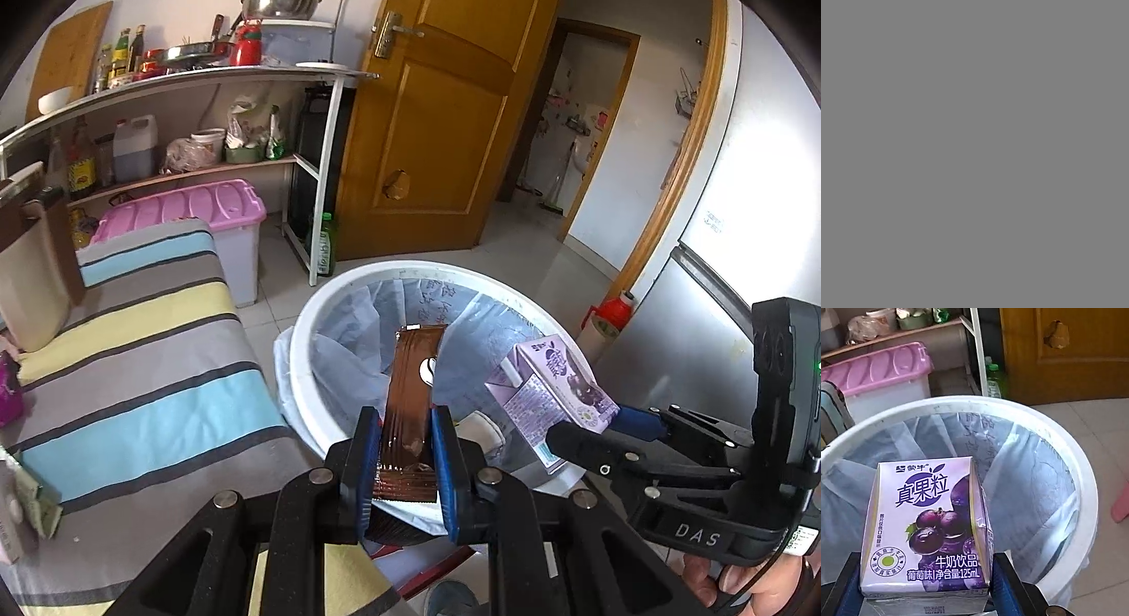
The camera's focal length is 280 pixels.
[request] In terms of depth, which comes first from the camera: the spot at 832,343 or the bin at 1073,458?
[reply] The bin at 1073,458
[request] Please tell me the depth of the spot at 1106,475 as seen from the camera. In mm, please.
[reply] ~895 mm
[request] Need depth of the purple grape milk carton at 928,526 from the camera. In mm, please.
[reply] ~113 mm
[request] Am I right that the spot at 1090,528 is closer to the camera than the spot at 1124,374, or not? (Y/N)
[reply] Y
